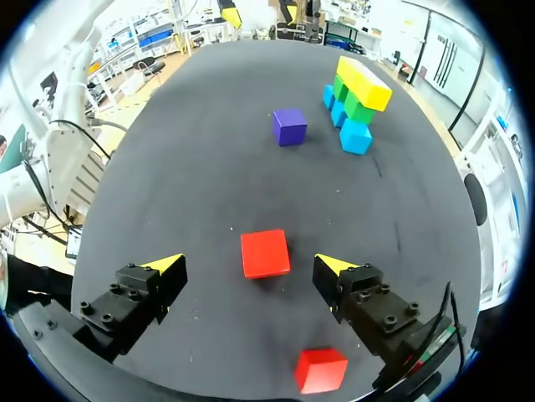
Judging by the image, how wide do you think the small red cube @ (264, 249) is in mm? 30 millimetres.
Estimate the camera's range to the small red cube @ (264, 249). Give it in mm. 113 millimetres.
